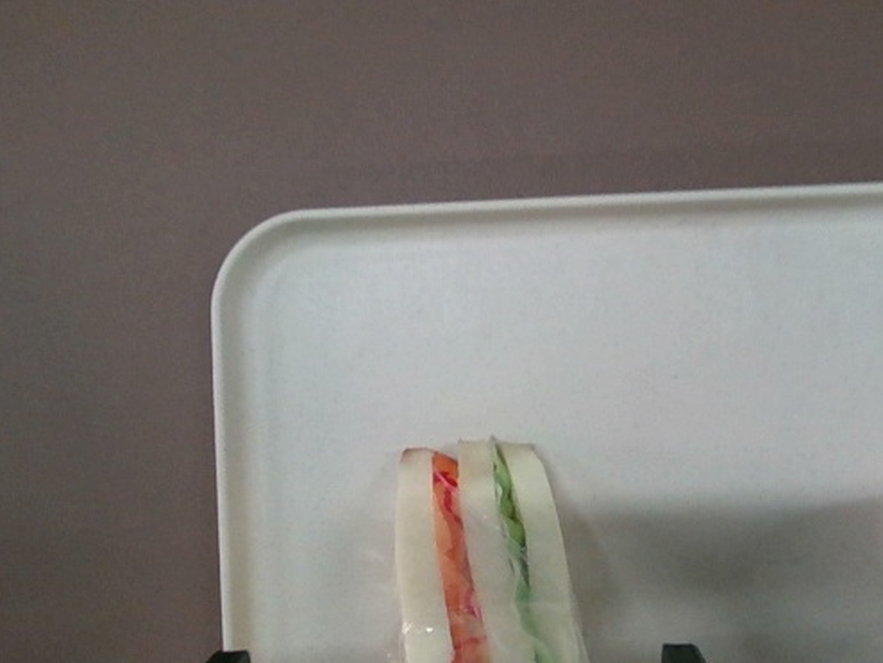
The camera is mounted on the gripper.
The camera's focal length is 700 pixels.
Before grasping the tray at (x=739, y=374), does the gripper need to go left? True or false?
false
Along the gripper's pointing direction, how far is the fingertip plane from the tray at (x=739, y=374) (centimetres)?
8.0 centimetres
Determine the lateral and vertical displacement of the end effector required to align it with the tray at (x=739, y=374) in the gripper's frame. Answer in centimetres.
right by 9.2 centimetres; up by 5.0 centimetres
